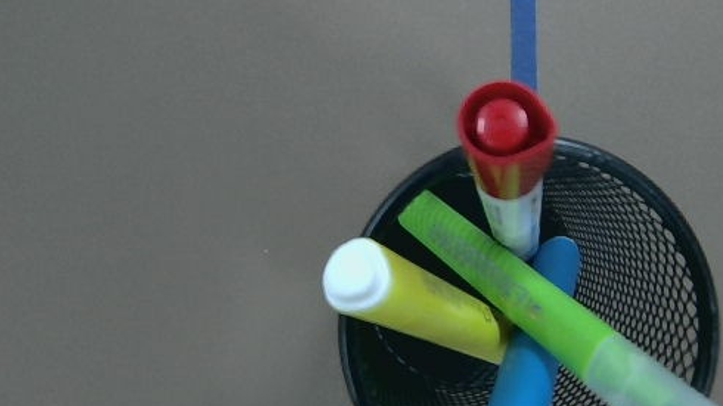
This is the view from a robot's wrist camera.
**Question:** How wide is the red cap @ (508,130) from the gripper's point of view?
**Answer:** 16mm

